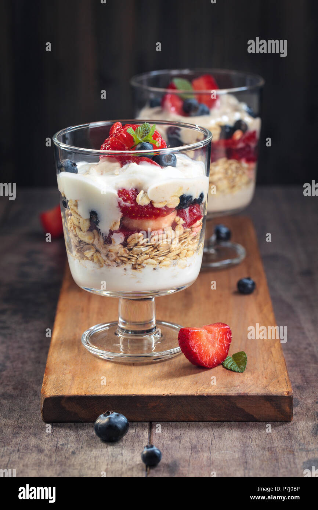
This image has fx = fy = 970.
Question: Please report the distance between the lens and the mint sprig on strawberry @ (143, 134). I need it in inches.
Answer: 22.3 in

Question: How wide does the hand have to open to take the blueberry @ (111, 426)? I need it in inches.
Answer: 0.7 in

Question: What is the longest dimension of the second parfait glass @ (133, 228)? I need it in inches.
Answer: 5.4 in

Question: Can the hand, opened 2 in, get around the strawberry half on board @ (205, 344)? Yes or no?
Answer: yes

Question: Width of the second parfait glass @ (133, 228) please. I need it in inches.
Answer: 3.2 in

Question: Give an estimate of the distance between the blueberry @ (111, 426) and the mint sprig on strawberry @ (143, 134). I need it in inches.
Answer: 6.7 in

